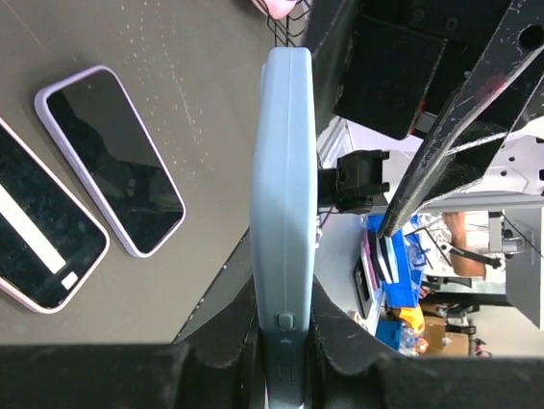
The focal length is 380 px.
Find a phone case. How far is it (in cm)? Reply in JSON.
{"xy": [56, 132], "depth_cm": 26.2}
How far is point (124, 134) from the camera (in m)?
0.312
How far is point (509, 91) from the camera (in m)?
0.153
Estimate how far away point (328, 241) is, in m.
0.736
